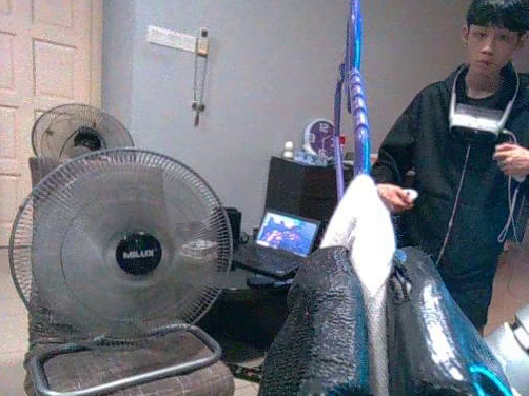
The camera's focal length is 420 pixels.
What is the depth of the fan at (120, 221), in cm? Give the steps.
Real size ~ 46.4 cm
Endpoints: (120, 149), (120, 343)
Size in pixels = 343 - 149 = 194 px
Depth = focal length * real size / size in pixels = 420 * 46.4 / 194 = 100.5 cm
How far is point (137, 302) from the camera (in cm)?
100.7
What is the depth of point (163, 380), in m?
1.024
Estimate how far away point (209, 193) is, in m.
1.073
